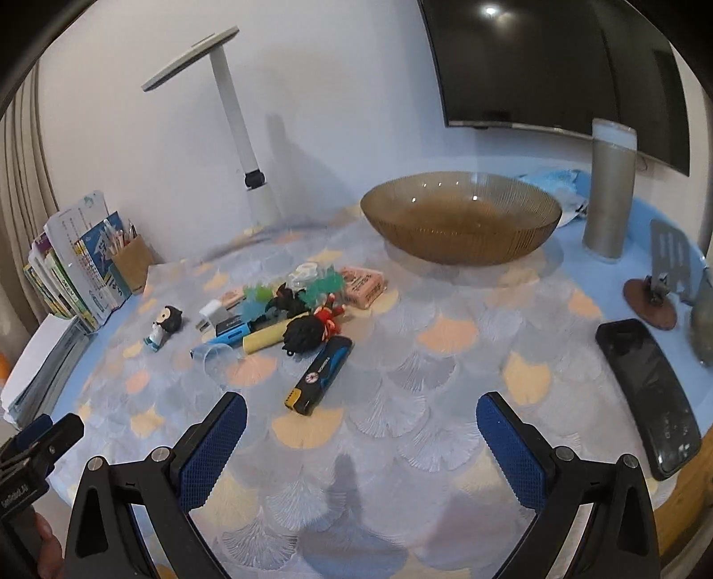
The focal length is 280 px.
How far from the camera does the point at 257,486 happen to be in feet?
0.525

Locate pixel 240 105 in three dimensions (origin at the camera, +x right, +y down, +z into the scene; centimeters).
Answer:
(-22.7, -40.2, 37.7)

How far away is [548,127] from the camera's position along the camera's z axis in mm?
323

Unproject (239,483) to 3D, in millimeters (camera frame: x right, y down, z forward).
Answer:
(-89, 126, 163)

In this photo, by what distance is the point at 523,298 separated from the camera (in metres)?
0.251

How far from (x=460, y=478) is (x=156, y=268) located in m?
0.675

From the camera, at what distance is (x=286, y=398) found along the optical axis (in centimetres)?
21.0

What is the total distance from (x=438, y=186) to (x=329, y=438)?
41.2 cm

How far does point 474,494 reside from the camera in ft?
0.432

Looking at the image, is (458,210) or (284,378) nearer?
(284,378)

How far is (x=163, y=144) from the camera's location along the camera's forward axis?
39.1 cm

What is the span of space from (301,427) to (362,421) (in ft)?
0.159

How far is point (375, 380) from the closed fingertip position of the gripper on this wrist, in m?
0.091

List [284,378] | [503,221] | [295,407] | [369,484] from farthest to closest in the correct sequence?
[503,221] > [284,378] > [295,407] > [369,484]

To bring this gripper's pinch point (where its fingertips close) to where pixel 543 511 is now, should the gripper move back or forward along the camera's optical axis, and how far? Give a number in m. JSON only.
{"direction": "back", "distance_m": 0.088}

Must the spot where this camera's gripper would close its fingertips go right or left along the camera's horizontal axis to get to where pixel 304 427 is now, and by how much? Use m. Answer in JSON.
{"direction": "left", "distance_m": 0.043}

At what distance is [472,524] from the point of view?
11.7cm

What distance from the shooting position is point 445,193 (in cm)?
41.3

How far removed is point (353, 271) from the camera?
31.5 cm

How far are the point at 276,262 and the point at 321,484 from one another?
32.7cm

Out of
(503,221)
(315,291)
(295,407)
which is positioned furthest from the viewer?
(503,221)

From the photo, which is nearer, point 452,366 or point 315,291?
point 452,366

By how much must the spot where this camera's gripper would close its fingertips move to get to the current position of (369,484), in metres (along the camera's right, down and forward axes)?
(0.006, 0.072, 0.024)

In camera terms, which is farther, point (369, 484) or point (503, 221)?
point (503, 221)

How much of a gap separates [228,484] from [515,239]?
32.6 centimetres

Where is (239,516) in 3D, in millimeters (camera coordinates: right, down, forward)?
(-84, 142, 141)

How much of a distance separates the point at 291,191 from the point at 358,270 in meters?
0.304
